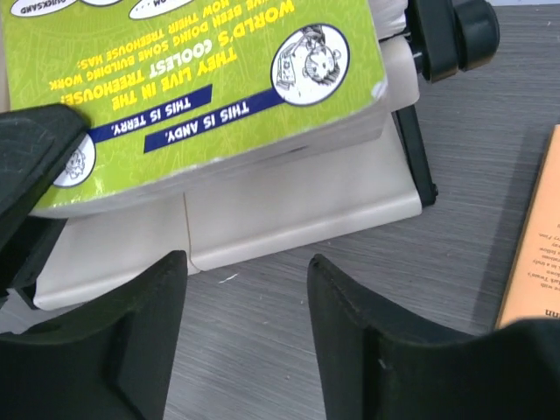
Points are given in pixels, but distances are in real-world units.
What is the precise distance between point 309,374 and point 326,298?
0.878 ft

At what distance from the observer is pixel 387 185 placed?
1.125 ft

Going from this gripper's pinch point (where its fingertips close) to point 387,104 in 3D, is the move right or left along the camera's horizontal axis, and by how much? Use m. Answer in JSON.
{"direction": "right", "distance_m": 0.042}

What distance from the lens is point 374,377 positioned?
71 millimetres

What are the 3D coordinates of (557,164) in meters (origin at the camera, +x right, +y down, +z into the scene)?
(0.204, -0.033, 0.291)

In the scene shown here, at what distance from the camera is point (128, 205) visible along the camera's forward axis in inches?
5.38

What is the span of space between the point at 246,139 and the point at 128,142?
0.04m

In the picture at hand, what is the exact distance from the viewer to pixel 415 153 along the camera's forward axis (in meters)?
0.32

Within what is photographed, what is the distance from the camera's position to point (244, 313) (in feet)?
1.26

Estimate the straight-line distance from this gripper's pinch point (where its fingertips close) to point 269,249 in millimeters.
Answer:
230

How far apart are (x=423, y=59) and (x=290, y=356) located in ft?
0.95

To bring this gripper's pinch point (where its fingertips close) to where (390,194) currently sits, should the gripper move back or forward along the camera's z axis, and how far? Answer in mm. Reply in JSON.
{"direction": "forward", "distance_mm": 191}

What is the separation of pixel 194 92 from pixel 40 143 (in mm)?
56

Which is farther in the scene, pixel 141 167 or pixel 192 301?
pixel 192 301

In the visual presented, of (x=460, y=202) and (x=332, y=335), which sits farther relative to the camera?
(x=460, y=202)

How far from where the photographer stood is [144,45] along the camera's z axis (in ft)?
0.40

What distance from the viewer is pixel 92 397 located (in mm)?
62

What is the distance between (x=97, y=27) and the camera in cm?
12.9

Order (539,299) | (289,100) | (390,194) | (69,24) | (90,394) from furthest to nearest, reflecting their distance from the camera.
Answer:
(390,194), (539,299), (69,24), (289,100), (90,394)

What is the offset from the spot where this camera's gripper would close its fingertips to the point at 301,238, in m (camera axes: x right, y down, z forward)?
(0.034, 0.007, 0.218)

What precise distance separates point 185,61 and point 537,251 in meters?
0.28

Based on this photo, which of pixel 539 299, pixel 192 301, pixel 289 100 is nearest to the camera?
pixel 289 100

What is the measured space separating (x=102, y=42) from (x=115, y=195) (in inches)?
2.13

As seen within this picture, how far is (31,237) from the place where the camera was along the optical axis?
14.9 cm

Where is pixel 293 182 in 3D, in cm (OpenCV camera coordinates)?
(1.3, -2.7, 37.4)

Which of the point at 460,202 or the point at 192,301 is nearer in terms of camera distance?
the point at 460,202

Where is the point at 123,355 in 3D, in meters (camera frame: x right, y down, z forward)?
(-0.033, 0.031, 0.077)
